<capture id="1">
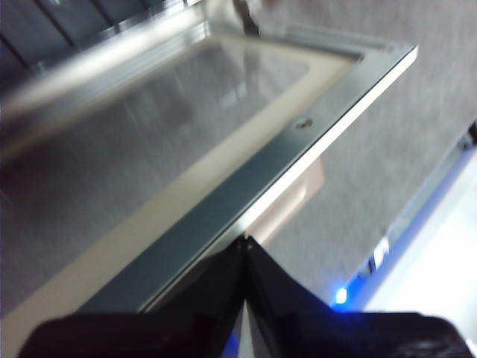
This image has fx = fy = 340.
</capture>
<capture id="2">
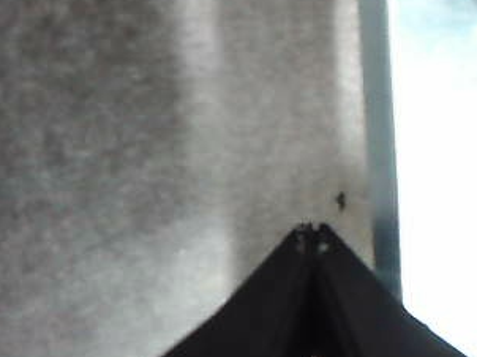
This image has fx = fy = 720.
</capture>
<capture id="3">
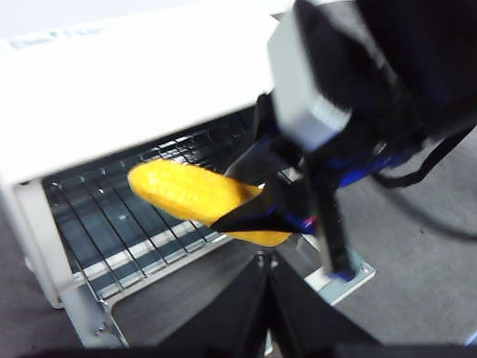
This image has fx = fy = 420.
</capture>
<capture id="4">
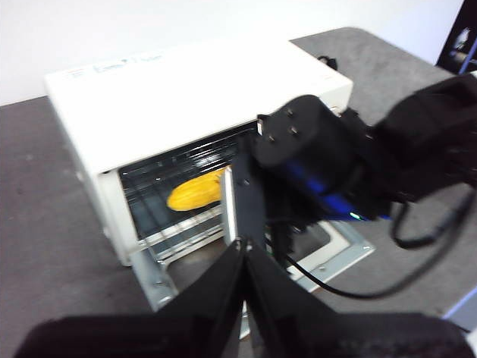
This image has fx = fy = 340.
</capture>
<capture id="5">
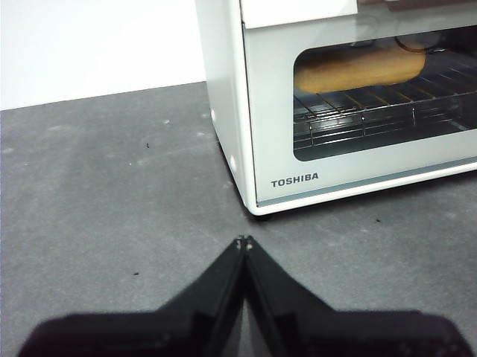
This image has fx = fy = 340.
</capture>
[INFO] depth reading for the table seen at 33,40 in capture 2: 15 cm.
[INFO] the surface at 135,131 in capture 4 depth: 37 cm.
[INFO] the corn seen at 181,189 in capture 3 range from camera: 27 cm.
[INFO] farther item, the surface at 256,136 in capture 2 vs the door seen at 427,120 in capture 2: The surface at 256,136 in capture 2.
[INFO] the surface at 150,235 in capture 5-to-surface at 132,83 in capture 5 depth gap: 37 cm.
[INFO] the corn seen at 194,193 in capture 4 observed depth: 44 cm.
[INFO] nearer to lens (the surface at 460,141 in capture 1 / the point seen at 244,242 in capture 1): The point seen at 244,242 in capture 1.
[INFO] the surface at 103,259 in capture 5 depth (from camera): 29 cm.
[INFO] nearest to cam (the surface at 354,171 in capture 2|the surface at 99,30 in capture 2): The surface at 99,30 in capture 2.
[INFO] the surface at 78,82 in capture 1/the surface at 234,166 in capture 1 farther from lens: The surface at 78,82 in capture 1.
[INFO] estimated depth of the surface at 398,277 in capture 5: 25 cm.
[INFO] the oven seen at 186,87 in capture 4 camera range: 43 cm.
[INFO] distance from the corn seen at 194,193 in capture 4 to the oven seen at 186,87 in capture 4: 13 cm.
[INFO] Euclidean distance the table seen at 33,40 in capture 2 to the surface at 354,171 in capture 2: 10 cm.
